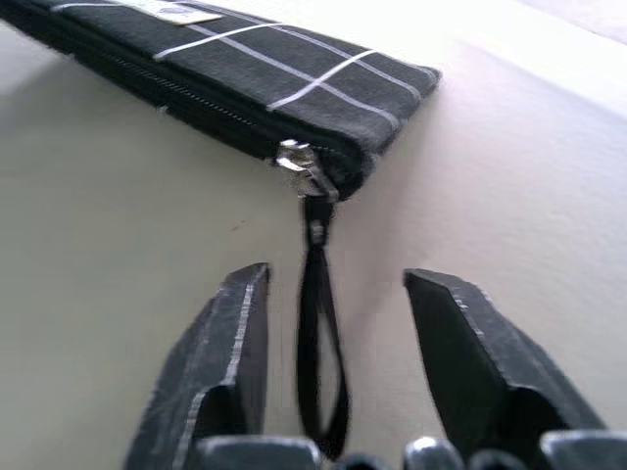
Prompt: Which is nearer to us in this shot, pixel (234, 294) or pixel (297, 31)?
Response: pixel (234, 294)

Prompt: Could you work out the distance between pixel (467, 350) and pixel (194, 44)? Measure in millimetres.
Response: 129 millimeters

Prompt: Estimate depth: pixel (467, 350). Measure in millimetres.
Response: 67 millimeters

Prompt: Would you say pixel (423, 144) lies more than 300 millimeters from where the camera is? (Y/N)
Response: N

